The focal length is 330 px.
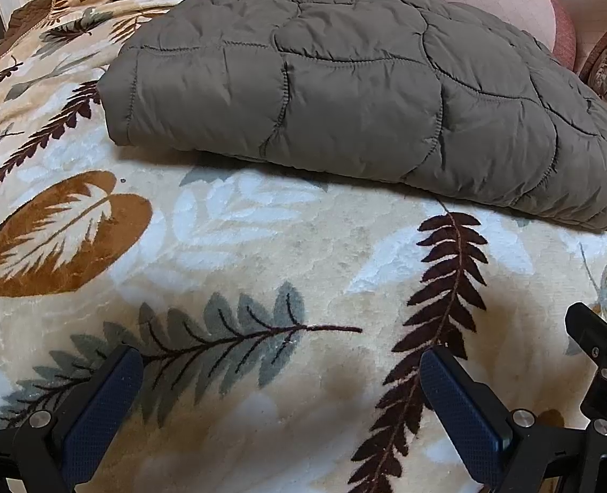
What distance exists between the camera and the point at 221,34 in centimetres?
17.7

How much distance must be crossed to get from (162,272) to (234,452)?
113mm

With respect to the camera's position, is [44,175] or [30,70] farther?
[30,70]

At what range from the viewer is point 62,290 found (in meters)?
0.168

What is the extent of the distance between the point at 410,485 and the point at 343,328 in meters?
0.097

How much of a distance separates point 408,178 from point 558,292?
16.1cm

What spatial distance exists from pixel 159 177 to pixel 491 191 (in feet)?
0.830

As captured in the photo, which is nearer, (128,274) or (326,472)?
(326,472)

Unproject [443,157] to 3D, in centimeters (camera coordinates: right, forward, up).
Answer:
(9.3, 19.7, 5.9)

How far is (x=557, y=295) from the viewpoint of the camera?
0.206 meters

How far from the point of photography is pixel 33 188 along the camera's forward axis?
210mm

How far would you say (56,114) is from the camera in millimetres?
267

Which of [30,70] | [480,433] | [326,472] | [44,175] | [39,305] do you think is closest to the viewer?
[480,433]

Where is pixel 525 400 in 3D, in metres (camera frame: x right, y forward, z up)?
(0.143, 0.157, -0.096)

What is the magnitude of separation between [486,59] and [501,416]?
226 mm

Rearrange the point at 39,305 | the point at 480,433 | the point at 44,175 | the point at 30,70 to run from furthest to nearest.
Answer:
1. the point at 30,70
2. the point at 44,175
3. the point at 39,305
4. the point at 480,433

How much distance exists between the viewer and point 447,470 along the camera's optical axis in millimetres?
133

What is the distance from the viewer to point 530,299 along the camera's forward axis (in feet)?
0.661

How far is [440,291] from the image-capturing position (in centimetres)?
19.7

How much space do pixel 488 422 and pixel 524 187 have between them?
8.09 inches

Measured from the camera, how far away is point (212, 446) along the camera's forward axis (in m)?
0.135

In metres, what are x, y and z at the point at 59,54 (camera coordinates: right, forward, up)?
(-0.405, 0.369, 0.331)

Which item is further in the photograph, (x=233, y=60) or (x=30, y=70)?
(x=30, y=70)
